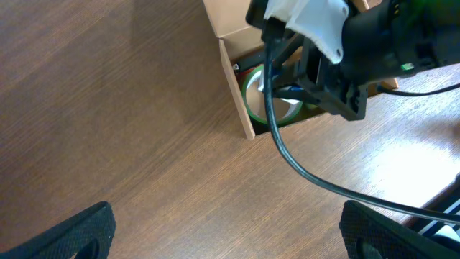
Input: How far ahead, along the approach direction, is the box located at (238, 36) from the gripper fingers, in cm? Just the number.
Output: 26.2
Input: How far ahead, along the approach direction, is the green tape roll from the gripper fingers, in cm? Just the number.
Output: 29.5
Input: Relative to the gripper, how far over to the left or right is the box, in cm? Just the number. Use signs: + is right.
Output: +1.1
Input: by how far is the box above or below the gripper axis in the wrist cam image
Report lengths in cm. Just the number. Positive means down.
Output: -4.8
